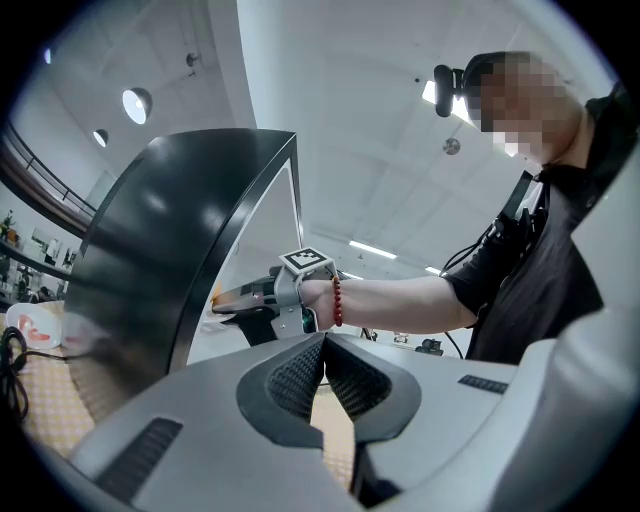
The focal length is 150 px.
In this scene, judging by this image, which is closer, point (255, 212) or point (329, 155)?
point (255, 212)

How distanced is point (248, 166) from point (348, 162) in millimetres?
3078

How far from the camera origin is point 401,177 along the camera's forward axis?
252.2 centimetres

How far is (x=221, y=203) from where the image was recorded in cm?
11.7

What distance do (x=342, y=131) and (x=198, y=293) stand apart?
2.963m

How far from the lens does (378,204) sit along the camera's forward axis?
330.8 cm

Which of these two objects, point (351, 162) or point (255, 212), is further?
point (351, 162)

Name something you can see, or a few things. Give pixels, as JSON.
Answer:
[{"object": "fridge", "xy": [151, 250]}]

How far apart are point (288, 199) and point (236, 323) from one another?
8.63 inches

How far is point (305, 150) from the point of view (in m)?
2.271

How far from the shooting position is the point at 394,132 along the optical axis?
1845mm

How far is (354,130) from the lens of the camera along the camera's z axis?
202.2 centimetres

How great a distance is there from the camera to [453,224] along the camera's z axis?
2957 millimetres

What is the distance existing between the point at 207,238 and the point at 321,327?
0.562 feet

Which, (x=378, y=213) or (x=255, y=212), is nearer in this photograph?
(x=255, y=212)

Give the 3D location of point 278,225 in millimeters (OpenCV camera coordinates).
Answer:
(-98, -71, 327)

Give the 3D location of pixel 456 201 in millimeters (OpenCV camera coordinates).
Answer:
(2803, -1167, 2436)

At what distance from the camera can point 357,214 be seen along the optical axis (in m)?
3.800
